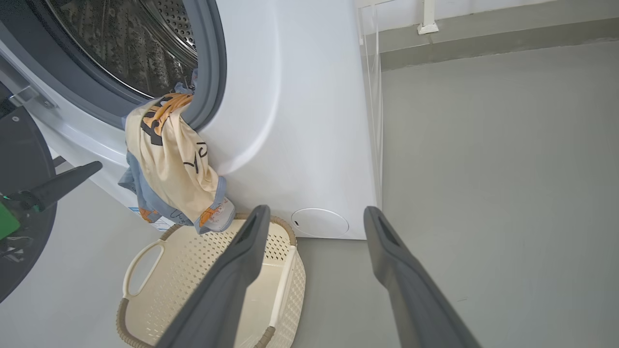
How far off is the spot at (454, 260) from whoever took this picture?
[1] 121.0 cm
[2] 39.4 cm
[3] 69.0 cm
2
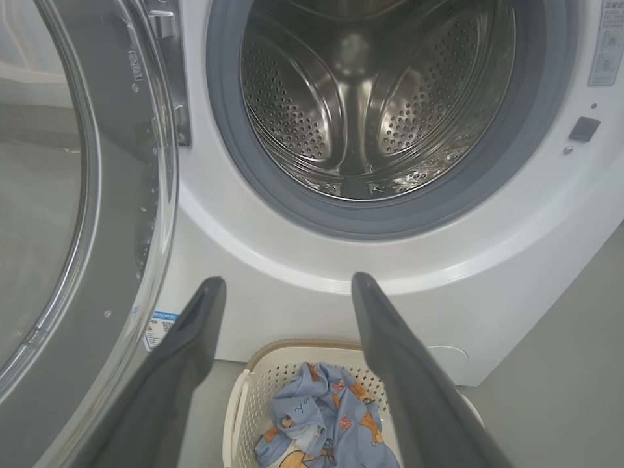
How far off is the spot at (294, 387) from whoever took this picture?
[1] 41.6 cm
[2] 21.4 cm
1
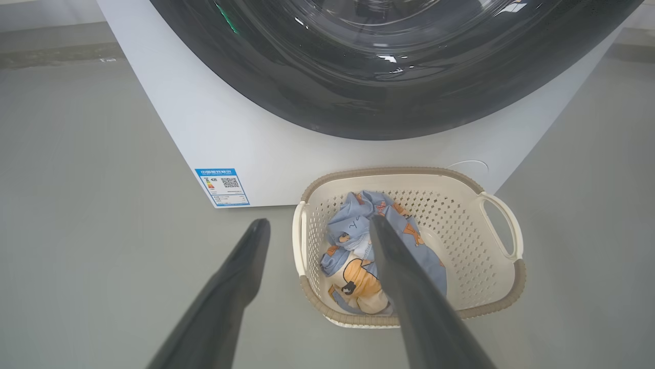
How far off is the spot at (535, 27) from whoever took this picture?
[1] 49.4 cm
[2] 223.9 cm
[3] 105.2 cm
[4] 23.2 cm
4
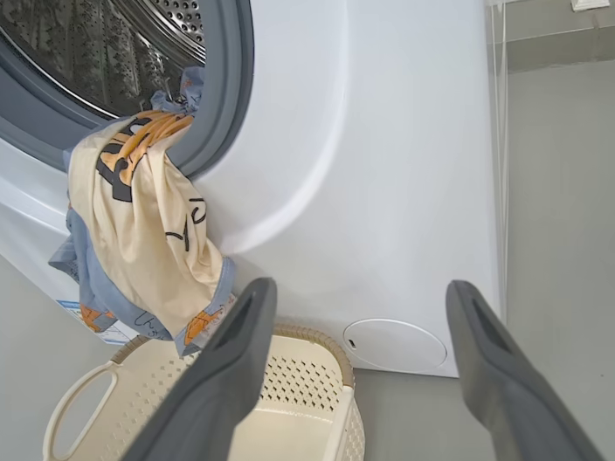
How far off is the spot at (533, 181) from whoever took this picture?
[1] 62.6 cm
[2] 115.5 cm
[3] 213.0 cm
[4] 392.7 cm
1
